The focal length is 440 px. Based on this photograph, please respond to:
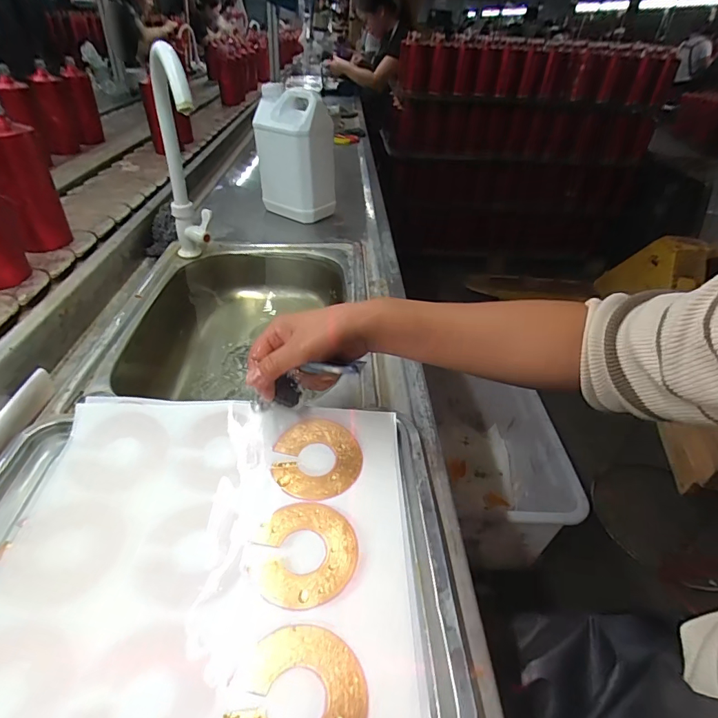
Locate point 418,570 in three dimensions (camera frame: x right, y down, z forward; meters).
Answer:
(0.043, 0.156, 0.325)

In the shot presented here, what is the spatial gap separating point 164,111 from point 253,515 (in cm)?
61.5

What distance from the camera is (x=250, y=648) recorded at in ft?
0.933

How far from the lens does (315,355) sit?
390mm

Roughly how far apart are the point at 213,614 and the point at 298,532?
81 millimetres

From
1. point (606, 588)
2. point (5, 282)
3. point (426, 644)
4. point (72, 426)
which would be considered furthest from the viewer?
point (606, 588)

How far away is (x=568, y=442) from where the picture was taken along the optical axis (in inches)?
52.30

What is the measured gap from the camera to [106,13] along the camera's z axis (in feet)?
6.714

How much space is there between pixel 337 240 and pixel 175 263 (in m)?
0.293

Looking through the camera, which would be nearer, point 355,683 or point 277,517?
point 355,683

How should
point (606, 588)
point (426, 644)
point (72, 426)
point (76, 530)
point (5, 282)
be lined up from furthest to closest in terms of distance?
point (606, 588)
point (5, 282)
point (72, 426)
point (76, 530)
point (426, 644)

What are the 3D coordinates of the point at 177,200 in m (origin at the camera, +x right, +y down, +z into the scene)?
(-0.306, -0.267, 0.727)

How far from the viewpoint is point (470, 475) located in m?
1.178

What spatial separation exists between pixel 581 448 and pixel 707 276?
0.823 metres

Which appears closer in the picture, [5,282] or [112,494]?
[112,494]

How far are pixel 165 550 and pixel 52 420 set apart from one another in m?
0.205

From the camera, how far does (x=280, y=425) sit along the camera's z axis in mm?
428

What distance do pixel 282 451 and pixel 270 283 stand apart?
47.1cm

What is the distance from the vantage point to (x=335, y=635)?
0.958 feet

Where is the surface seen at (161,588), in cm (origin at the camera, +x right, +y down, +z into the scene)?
(-14.4, 16.7, 31.5)

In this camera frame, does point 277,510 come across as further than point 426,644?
Yes

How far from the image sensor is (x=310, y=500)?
374 mm

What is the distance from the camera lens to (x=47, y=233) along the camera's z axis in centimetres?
72.2
